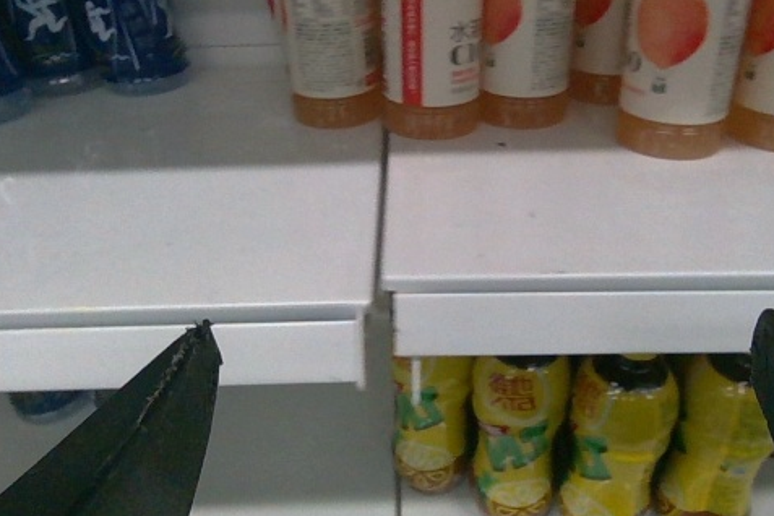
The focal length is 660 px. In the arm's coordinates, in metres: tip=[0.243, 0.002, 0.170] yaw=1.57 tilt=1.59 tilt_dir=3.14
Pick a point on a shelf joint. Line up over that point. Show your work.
Shelf joint: at (382, 289)
Spot straight below the gripper: below the picture
Error right in the picture ~ -0.027 m
Error up in the picture ~ 0.167 m
Picture right, in the arm's axes = (cos(yaw), sin(yaw)) = (cos(1.57), sin(1.57)) = (0.001, 1.000)
Picture up, in the arm's axes = (-sin(yaw), cos(yaw)) = (-1.000, 0.001)
Move = error right * picture right + error up * picture up = -0.027 * (0.001, 1.000) + 0.167 * (-1.000, 0.001) = (-0.167, -0.027) m
Goal = tip + move = (0.243, 0.002) + (-0.167, -0.027) = (0.076, -0.025) m
Distance to move = sqrt((-0.167)**2 + (-0.027)**2) = 0.169 m
Lined up before moving (within 0.02 m)? 0.169 >= 0.02, so no
